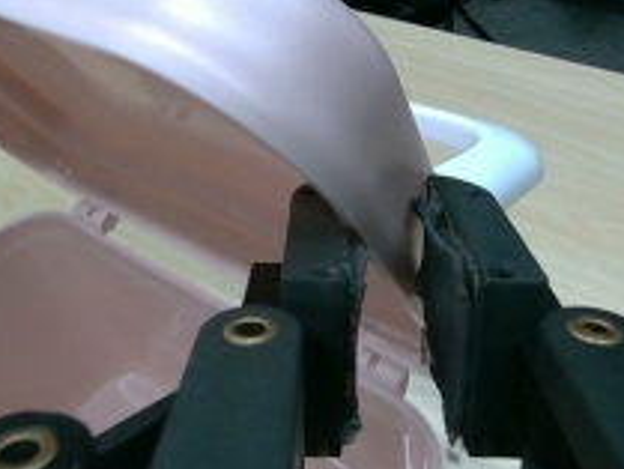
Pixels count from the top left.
Q: How far is the surface at (249, 225) from the surface at (380, 177)? Measure in centimetres.
A: 11.6
Q: What's the as-the-crow-flies distance from the surface at (332, 213) to the surface at (419, 7)? Measure in centimetres.
A: 173.0
Q: Compute the depth of the surface at (380, 177) in camera coordinates. Measure in centimetres.
A: 9.2
